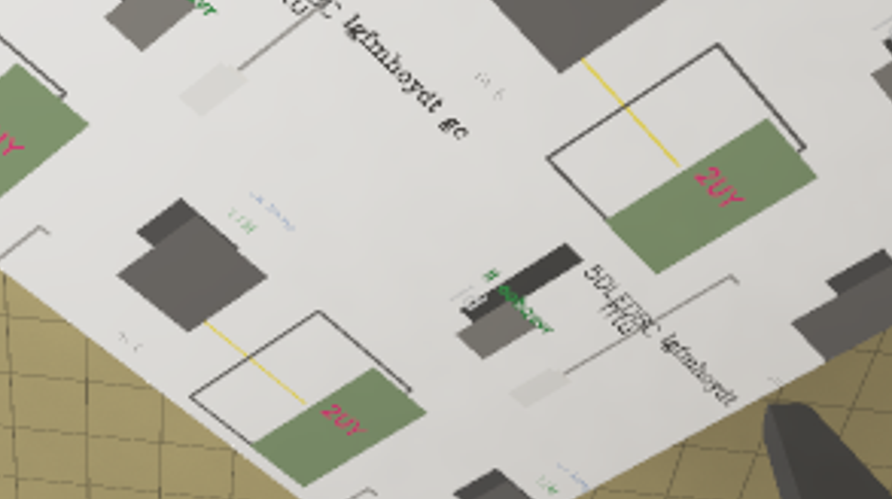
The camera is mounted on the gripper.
How far is the spot at pixel <582, 433> displaced sideways from the gripper fingers in cm?
=> right: 3.8
gripper cam: up or down to line up with the spot at pixel <582, 433>?
=> down
